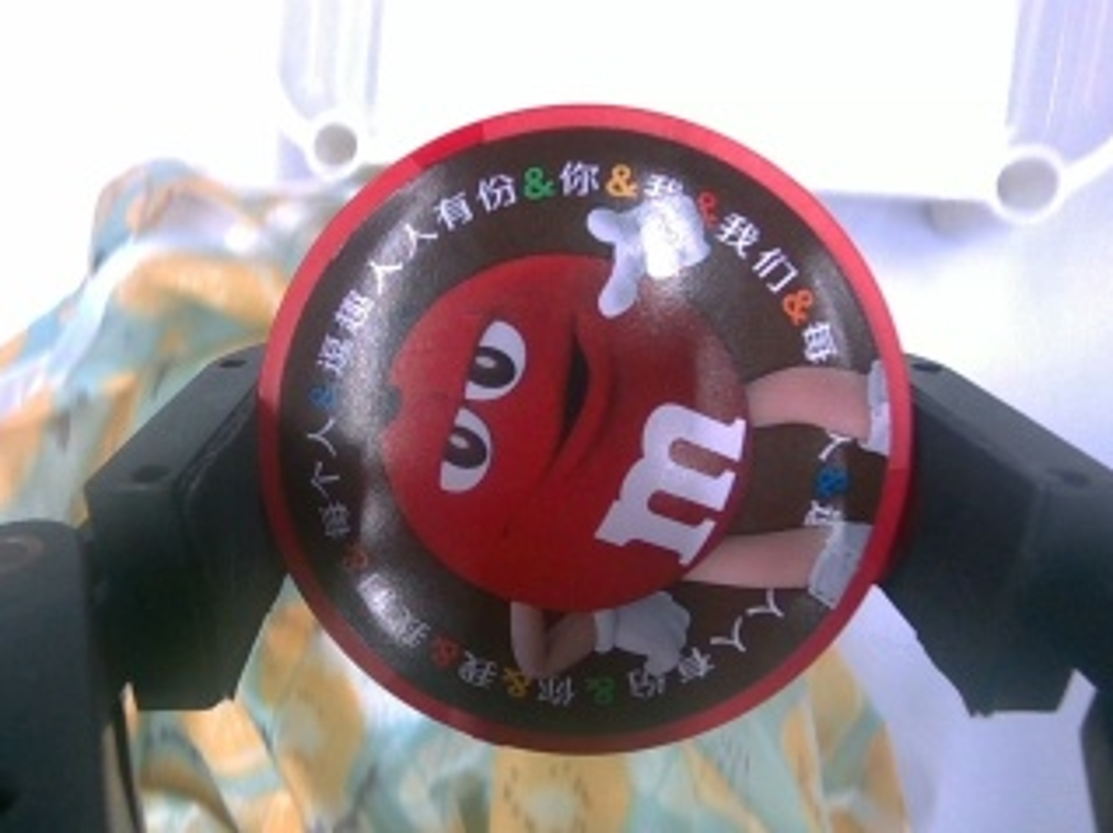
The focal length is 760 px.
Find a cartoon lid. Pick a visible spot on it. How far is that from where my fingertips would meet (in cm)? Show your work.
Where the fingertips would meet: at (586, 426), depth ≈ 11.2 cm
Cartoon lid: at (586, 386), depth ≈ 8.0 cm
Forward = object depth − fingertip depth = 8.0 − 11.2 = -3.2 cm
Right of the fingertips ≈ -0.3 cm
Down from the fingertips ≈ -0.5 cm
Straight-line distance = √(forward² + right² + down²) = √((-3.2)² + (-0.3)² + (-0.5)²) = 3.3 cm
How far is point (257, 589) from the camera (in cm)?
8.7
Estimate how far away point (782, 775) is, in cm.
16.5
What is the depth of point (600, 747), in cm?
8.7
